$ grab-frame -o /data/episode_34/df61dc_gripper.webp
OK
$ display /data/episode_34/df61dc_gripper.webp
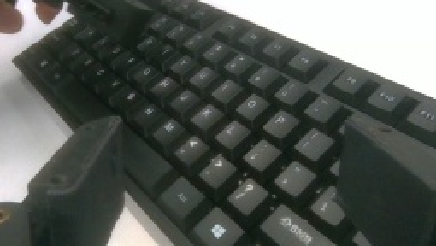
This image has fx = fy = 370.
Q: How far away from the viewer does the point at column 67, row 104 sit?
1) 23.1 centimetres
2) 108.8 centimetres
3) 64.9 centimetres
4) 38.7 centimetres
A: 1
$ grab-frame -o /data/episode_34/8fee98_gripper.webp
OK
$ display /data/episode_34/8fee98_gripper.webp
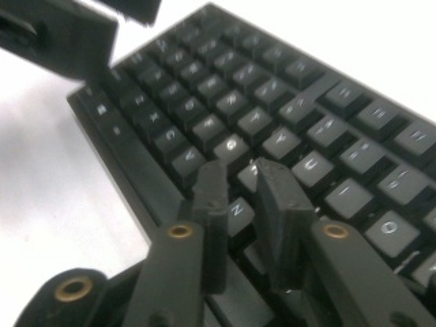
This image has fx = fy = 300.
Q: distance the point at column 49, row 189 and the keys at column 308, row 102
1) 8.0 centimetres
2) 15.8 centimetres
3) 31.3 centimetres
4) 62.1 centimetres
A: 2
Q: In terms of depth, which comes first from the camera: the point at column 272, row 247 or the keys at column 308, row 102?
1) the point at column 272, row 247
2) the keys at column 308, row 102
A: 1
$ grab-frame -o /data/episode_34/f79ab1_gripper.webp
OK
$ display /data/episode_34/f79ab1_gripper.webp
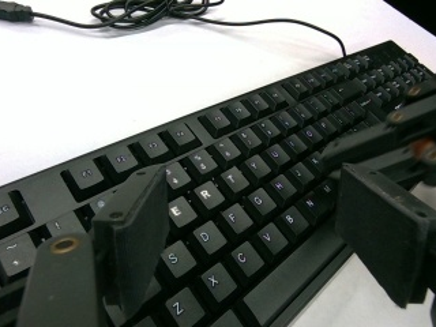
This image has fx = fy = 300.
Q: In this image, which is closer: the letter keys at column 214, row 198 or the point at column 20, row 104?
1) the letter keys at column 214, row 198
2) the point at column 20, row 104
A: 1
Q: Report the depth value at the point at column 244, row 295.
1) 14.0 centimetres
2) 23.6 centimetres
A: 1
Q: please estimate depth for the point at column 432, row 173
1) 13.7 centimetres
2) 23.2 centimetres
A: 1
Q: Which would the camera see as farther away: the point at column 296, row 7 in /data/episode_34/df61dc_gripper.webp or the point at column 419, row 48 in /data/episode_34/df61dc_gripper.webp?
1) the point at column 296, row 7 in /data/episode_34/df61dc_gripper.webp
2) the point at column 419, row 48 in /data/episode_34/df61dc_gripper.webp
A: 1
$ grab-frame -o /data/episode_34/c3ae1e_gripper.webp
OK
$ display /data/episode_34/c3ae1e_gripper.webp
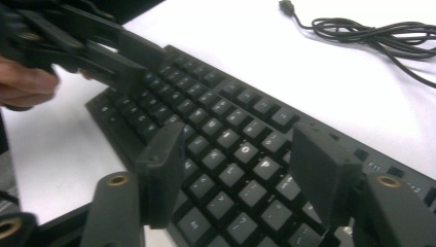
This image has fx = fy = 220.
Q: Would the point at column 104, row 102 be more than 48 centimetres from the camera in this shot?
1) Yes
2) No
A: 2
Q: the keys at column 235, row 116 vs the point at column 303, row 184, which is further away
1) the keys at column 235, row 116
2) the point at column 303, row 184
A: 1
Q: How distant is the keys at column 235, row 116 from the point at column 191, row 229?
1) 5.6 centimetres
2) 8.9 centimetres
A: 2
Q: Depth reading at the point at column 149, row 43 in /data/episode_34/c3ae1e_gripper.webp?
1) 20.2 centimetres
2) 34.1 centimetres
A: 1
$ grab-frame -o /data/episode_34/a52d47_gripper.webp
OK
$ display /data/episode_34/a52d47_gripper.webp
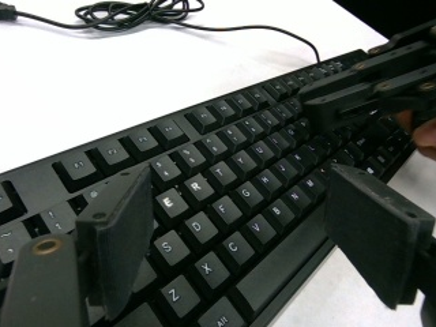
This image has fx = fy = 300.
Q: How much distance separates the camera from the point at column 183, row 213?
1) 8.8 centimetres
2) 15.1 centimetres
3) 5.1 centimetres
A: 2
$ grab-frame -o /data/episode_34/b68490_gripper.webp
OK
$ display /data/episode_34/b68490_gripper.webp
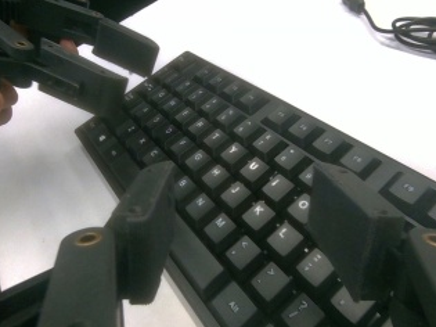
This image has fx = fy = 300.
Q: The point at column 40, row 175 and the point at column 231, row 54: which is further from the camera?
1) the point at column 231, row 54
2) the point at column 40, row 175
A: 1
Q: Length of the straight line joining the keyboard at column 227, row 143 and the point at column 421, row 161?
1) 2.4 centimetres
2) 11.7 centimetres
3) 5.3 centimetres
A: 2
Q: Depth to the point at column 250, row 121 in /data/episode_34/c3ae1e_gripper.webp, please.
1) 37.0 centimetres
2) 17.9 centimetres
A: 2
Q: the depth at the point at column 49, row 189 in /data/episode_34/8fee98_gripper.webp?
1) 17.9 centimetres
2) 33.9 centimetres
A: 1
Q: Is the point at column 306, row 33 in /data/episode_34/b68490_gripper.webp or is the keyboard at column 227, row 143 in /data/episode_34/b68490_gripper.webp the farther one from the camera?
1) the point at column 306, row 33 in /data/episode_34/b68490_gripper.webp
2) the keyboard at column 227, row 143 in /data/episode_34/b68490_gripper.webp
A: 1
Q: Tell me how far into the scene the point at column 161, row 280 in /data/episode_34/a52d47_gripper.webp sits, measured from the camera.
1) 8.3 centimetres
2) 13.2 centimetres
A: 2
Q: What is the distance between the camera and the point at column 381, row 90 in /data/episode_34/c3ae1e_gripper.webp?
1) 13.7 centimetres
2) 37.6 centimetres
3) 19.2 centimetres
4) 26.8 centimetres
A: 3
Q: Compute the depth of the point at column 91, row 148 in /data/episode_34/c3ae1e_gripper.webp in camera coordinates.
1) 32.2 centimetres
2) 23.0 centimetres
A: 2
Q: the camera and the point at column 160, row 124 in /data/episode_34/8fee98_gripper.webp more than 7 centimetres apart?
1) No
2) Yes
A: 2
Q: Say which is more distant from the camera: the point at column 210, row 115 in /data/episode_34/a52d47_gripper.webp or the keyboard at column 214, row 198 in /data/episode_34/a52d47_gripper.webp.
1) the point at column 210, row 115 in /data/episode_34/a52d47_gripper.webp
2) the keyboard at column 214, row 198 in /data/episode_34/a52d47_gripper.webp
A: 1
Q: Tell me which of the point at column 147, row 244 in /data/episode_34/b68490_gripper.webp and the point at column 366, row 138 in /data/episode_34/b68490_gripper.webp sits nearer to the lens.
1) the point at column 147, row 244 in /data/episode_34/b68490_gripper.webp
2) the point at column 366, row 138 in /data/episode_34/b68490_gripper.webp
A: 1
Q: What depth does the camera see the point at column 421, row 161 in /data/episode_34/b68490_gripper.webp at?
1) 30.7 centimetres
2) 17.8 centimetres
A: 2
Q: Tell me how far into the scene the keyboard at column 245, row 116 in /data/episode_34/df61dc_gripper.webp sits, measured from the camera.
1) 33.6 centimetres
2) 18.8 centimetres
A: 2
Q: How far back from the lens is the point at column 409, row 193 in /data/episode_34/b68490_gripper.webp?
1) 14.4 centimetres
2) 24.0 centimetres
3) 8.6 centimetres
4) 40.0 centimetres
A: 1
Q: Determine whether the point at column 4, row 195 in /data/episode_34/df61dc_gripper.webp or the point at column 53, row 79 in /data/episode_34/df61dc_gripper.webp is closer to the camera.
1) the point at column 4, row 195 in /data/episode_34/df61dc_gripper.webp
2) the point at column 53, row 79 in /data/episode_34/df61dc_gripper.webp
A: 1
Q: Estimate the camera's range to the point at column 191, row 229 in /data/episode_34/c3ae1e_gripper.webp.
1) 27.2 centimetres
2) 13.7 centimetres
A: 2
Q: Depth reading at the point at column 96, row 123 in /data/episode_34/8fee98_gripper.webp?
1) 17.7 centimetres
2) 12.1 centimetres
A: 1
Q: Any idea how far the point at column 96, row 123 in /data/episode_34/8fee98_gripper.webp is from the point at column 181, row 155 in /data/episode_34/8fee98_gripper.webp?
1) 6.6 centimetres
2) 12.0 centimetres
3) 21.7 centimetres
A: 1
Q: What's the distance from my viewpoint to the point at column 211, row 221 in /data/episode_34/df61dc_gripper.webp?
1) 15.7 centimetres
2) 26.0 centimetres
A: 1
